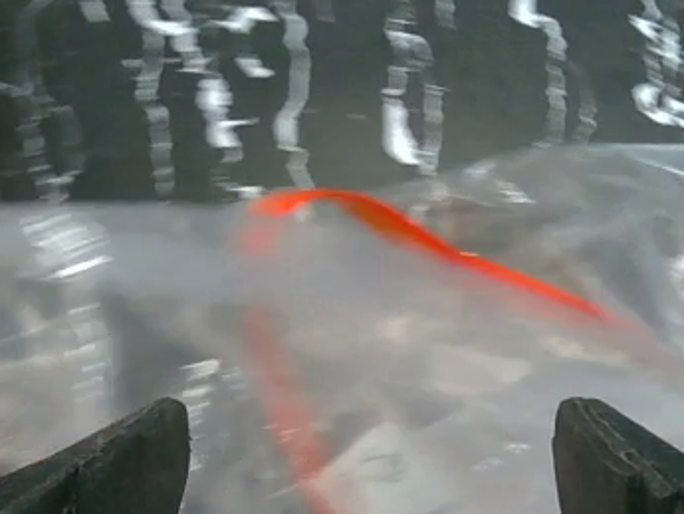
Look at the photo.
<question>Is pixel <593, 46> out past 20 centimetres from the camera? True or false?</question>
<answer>True</answer>
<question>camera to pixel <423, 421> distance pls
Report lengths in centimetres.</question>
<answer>27.8 centimetres</answer>
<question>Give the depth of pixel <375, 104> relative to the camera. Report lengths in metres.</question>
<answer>0.311 metres</answer>
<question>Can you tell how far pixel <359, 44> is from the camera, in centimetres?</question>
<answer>31.6 centimetres</answer>
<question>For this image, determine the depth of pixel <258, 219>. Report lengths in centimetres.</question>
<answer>30.2 centimetres</answer>
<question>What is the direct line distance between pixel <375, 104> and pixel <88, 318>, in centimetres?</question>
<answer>13.6 centimetres</answer>
